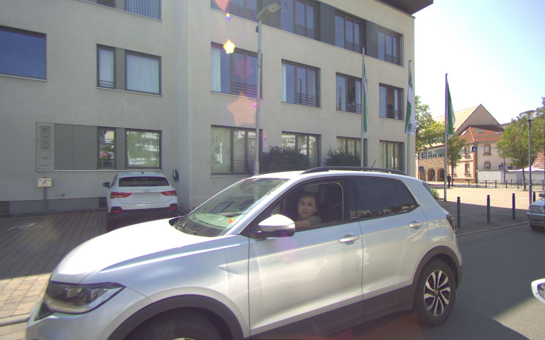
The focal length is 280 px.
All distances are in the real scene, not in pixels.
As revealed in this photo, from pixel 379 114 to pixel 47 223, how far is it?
16.2 m

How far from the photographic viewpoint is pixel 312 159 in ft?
47.9

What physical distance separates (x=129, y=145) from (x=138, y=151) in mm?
421

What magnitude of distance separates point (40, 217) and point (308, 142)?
11.1m

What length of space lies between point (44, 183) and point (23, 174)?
27.8 inches

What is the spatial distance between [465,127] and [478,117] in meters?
4.87

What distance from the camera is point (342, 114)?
586 inches

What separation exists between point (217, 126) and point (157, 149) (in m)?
3.20

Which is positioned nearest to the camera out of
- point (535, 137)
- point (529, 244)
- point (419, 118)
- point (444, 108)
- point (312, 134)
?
point (529, 244)

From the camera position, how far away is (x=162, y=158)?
1271 centimetres

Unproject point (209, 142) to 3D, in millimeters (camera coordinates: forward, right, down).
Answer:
(11762, -2729, -1219)

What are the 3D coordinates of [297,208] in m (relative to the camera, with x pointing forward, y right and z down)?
(3.59, 0.30, 0.44)

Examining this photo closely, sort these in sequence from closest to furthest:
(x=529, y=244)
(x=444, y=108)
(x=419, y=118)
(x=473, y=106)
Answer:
(x=529, y=244) → (x=444, y=108) → (x=419, y=118) → (x=473, y=106)

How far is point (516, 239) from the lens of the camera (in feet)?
21.4

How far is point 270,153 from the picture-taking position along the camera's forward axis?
35.0 feet

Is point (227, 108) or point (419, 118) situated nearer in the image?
point (227, 108)

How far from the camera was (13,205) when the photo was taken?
10.1 meters

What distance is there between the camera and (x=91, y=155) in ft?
37.2

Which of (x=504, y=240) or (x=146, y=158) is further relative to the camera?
(x=146, y=158)

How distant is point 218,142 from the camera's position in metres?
11.9

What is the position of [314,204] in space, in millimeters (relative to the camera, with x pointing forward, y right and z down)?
(2783, 399, 310)

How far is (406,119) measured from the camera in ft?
46.2

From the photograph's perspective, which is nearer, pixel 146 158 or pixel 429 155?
pixel 146 158
